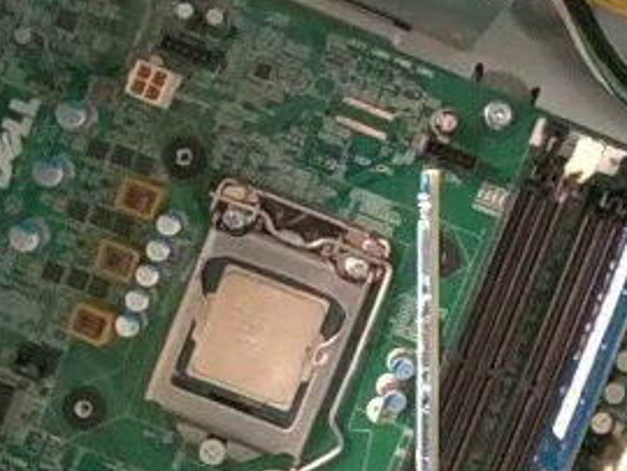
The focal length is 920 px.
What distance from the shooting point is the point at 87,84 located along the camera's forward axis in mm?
259

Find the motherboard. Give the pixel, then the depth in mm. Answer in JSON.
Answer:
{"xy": [29, 314], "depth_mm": 263}

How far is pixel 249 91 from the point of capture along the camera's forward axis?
0.26 metres

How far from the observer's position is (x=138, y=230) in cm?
25.9

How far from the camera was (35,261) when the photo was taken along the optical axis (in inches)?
10.30

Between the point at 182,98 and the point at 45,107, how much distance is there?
0.04 metres

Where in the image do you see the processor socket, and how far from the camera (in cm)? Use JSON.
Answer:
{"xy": [251, 349], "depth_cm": 25.5}

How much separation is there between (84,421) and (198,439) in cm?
3.2

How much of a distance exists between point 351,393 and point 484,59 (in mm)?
103

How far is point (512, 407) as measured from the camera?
0.25 meters

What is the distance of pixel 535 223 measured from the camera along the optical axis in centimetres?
25.0

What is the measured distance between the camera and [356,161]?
0.26 metres

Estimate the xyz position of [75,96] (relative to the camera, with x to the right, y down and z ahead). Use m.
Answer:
(-0.066, -0.039, 0.259)

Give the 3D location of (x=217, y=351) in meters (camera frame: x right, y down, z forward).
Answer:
(-0.026, 0.031, 0.255)

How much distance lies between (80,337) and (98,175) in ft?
0.15

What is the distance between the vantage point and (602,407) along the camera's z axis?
0.25 m
